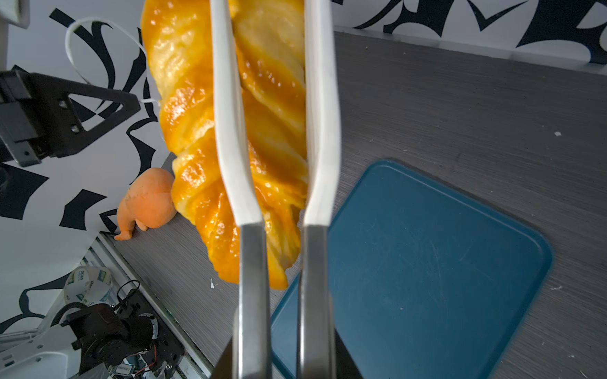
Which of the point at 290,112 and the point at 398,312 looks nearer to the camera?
the point at 290,112

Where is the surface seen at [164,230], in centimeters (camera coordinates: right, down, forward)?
(-33.7, 9.3, 53.3)

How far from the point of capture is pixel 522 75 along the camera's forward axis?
42.0 cm

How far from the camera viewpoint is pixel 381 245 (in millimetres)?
386

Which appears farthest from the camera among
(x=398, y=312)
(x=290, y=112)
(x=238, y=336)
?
(x=398, y=312)

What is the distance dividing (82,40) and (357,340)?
28.68 inches

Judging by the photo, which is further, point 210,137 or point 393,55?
point 393,55

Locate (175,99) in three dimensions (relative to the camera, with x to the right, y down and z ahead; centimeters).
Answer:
(-6.7, -4.4, 11.7)

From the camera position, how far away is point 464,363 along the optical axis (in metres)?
0.314

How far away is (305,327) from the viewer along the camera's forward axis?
0.212 feet

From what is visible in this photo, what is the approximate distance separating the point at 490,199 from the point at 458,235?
73 millimetres

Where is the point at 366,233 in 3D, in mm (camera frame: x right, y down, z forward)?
(104, 71, 398)

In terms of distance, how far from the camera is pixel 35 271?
50.3 cm

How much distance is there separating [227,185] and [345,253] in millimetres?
355

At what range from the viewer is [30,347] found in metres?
0.281

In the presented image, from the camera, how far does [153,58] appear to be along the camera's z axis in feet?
0.390

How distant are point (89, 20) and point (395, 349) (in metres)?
0.771

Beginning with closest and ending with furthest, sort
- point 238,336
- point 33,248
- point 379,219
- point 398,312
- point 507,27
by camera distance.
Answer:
1. point 238,336
2. point 398,312
3. point 379,219
4. point 507,27
5. point 33,248

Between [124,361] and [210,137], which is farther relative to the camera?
[124,361]

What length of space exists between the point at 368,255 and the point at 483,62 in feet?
1.261

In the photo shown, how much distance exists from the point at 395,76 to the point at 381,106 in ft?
0.218

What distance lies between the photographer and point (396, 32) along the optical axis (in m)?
0.539

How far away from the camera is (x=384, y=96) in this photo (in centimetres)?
47.9
